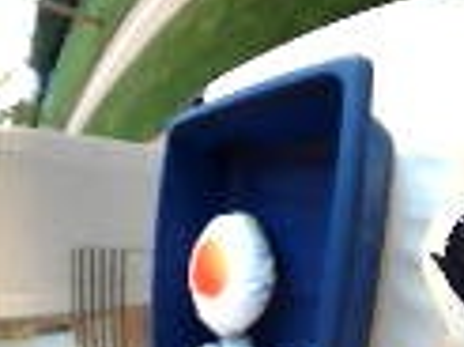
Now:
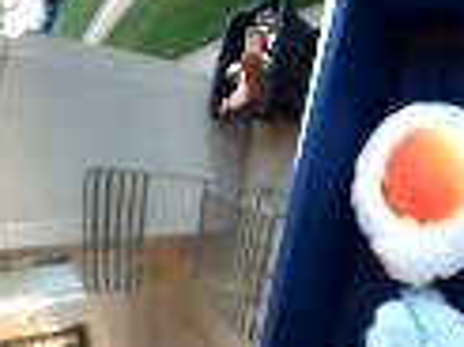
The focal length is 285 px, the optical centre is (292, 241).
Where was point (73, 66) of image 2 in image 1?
[57, 155]
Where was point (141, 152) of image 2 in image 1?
[119, 231]
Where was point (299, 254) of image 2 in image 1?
[165, 318]
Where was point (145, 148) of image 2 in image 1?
[122, 228]
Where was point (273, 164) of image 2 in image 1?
hidden
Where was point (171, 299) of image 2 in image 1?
out of view
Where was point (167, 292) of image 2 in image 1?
out of view
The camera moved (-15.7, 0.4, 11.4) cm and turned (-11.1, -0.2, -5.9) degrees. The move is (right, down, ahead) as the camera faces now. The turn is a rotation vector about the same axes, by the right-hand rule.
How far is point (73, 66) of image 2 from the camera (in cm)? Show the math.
In image 1: (57, 155)
Lens distortion: too large to triangulate
Depth by eye ≈ 81.3 cm
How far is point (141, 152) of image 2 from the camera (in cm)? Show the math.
In image 1: (119, 231)
Lens distortion: too large to triangulate
Depth by eye ≈ 111.8 cm
